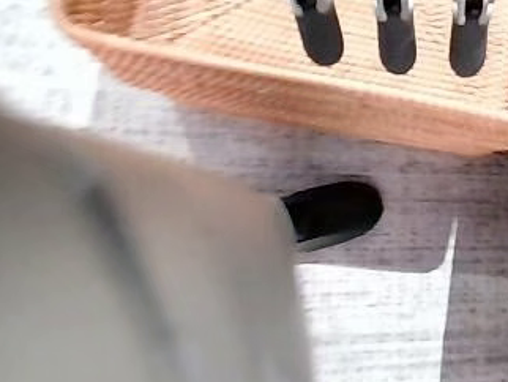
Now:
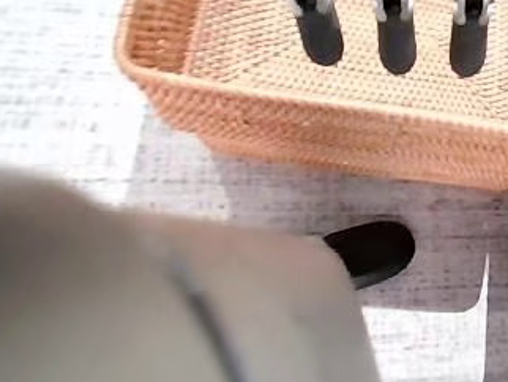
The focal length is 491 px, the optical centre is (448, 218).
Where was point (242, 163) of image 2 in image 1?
[206, 116]
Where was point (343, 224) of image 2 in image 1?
[310, 183]
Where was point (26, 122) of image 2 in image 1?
out of view
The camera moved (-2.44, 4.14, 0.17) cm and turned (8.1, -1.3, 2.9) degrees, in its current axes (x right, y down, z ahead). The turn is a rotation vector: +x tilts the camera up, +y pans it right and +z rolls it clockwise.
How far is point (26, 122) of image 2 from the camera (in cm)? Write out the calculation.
Match in image 1: out of view, so can't triangulate
Depth ≈ 55.0 cm
